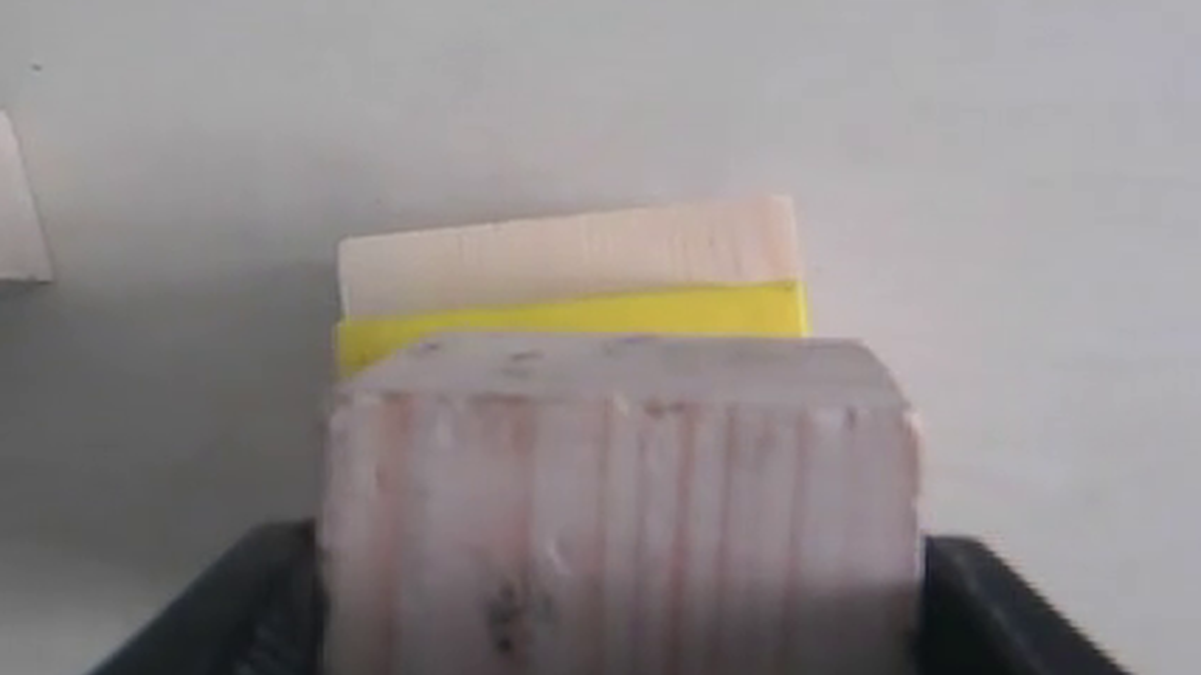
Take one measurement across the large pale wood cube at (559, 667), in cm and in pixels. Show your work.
True size ≈ 4.4 cm
Opposite edges: (325, 664), (913, 673)
Size in the image = √((913 − 325)² + (673 − 664)²) = 588 px
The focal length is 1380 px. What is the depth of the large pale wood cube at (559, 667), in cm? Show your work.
Distance = focal length × true size ÷ size in the image = 1380 × 4.4 ÷ 588 = 10.3 cm
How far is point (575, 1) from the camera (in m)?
0.312
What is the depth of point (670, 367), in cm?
12.1
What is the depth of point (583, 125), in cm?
31.1
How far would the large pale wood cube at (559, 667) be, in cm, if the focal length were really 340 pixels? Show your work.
Distance = focal length × true size ÷ size in the image = 340 × 4.4 ÷ 588 = 2.5 cm
